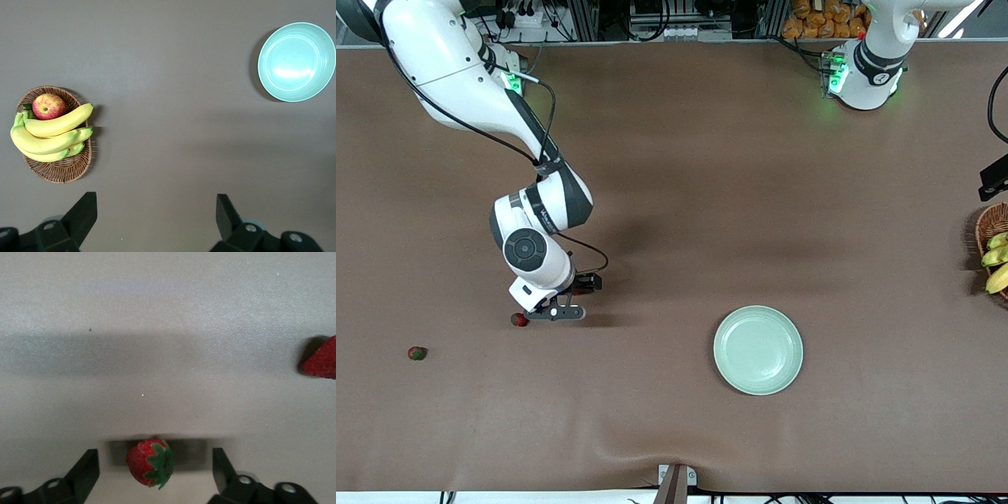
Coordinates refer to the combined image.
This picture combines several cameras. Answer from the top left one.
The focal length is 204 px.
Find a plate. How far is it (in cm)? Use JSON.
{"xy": [297, 61], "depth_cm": 53.8}
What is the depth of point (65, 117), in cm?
51.0
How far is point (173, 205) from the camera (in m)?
0.626
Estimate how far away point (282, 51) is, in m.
0.534
